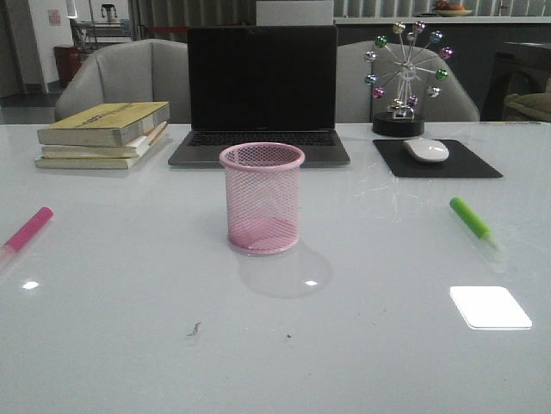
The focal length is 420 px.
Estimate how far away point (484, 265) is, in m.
0.432
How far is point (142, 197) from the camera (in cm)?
59.7
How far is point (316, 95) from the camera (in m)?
0.869
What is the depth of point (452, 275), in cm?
41.6
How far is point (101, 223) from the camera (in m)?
0.524
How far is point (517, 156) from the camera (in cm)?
75.2
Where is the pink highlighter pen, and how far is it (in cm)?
(44, 215), 51.1 cm
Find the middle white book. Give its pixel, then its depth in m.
(136, 147), 0.706 m
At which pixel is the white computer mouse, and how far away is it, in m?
(421, 148), 0.706 m
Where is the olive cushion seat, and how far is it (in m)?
(537, 105), 1.561 m
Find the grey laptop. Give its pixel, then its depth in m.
(267, 82), 0.864 m
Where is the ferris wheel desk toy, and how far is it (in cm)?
(398, 118), 87.7 cm
